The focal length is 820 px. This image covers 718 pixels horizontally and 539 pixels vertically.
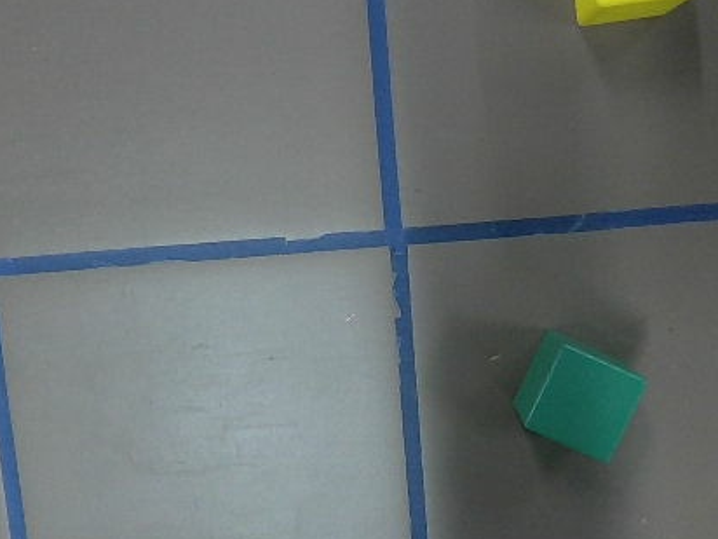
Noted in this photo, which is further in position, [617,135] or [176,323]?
[176,323]

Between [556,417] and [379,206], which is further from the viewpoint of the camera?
[379,206]

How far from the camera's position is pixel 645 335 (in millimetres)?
460

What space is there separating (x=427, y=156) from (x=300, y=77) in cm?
8.1

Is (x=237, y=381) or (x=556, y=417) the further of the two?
(x=237, y=381)

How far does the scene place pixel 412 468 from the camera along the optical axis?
0.480 m

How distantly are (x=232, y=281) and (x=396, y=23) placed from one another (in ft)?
0.556

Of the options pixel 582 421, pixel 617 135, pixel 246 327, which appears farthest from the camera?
pixel 246 327

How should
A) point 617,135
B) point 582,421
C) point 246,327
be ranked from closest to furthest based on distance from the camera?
point 582,421 → point 617,135 → point 246,327

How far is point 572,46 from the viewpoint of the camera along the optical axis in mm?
440

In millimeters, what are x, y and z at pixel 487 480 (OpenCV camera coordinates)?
(76, 125, 478)

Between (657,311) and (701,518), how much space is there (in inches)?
5.14

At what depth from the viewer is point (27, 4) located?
0.454 m

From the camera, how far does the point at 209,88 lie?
0.455 meters

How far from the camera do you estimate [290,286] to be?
47.0 cm

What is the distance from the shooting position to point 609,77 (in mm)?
441

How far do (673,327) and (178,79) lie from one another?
1.018 ft

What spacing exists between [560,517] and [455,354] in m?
0.118

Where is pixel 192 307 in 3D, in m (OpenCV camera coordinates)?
(-0.096, 0.022, 0.475)

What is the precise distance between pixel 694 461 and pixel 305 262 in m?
0.256

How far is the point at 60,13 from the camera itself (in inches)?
17.86

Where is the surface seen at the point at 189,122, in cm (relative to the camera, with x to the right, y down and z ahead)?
(-9.4, -8.1, 45.9)

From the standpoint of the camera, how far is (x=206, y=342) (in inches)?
18.79
